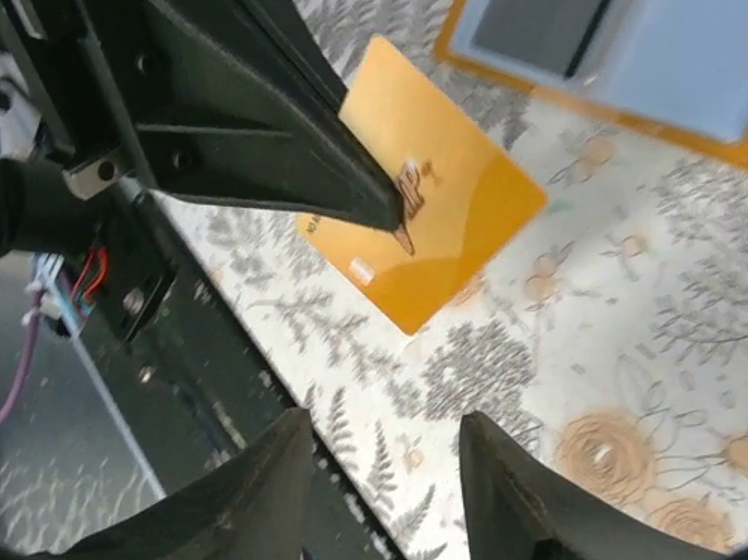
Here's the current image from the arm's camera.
Operator: How far should I advance the hand so its fingertips are level with the card holder at pixel (693, 59)? (in centimetres)
Robot: 15.2 centimeters.
Operator: How far must I translate sideways so my jaws align with the card holder at pixel (693, 59)? (in centimetres)
Robot: 11.3 centimeters right.
